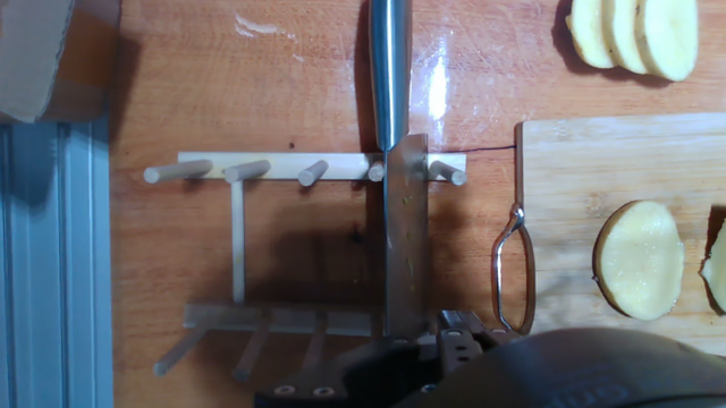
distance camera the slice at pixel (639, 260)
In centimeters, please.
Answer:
37.3 cm.
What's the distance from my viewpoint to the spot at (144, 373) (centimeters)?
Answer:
41.4 cm.
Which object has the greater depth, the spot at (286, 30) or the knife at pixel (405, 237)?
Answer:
The spot at (286, 30).
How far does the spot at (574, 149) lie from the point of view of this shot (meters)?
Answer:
0.374 m.
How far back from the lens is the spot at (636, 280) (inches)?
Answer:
14.8 in.
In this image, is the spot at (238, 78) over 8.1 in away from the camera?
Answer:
Yep.
